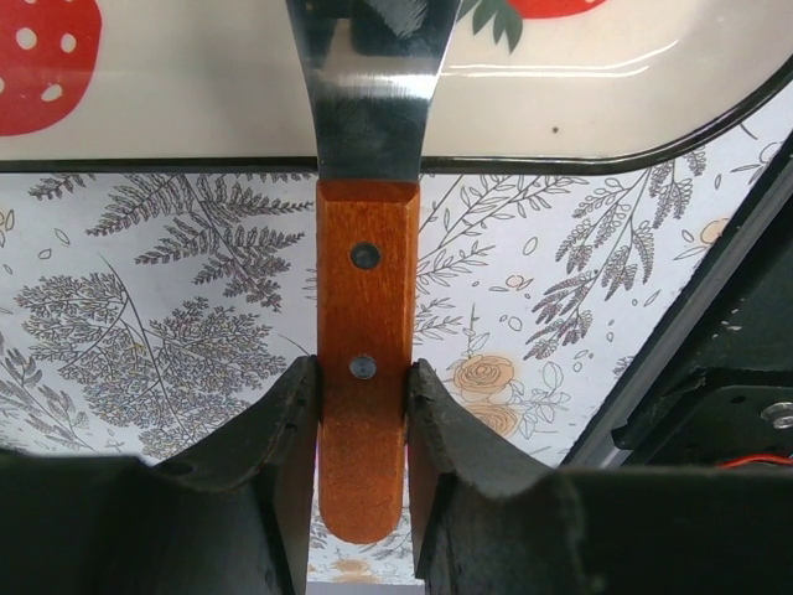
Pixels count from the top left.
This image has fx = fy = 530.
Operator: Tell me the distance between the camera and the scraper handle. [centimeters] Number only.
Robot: 11.2
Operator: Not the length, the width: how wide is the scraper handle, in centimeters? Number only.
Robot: 2.2
